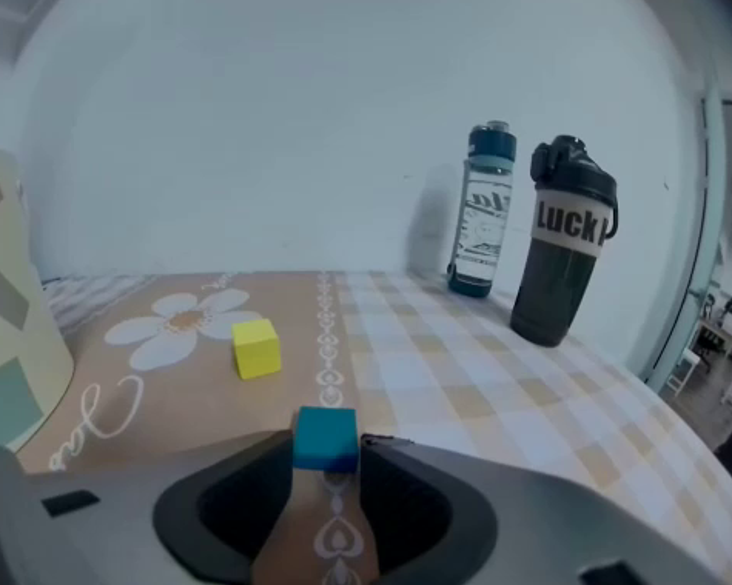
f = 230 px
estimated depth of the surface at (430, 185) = 42.6 centimeters
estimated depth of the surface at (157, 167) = 29.6 centimeters
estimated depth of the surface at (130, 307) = 21.7 centimeters
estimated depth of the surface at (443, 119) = 38.6 centimeters
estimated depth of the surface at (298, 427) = 10.7 centimeters
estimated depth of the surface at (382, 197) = 41.6 centimeters
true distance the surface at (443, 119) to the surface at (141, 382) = 56.8 centimeters
